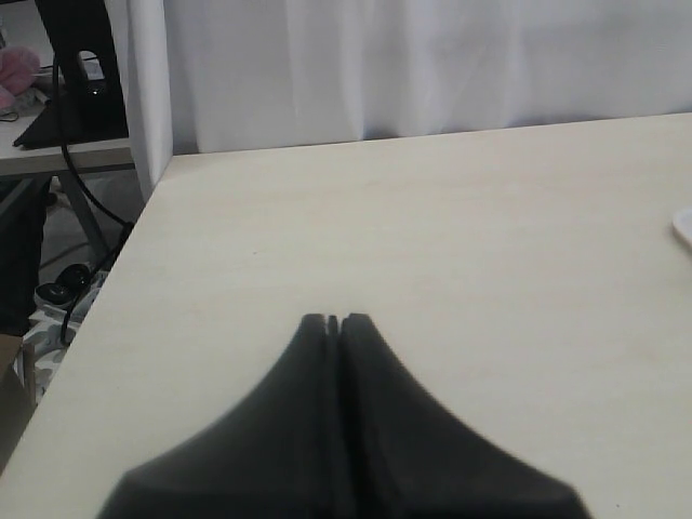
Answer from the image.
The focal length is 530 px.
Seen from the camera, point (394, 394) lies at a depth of 8.2cm.
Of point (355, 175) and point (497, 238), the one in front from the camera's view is point (497, 238).
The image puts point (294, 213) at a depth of 51.6cm.
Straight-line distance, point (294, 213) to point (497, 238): 19.1cm.
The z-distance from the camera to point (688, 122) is 63.7cm.
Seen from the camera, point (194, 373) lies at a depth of 35.3cm.
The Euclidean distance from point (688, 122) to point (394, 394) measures 70.2cm.
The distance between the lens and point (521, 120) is 66.3cm.
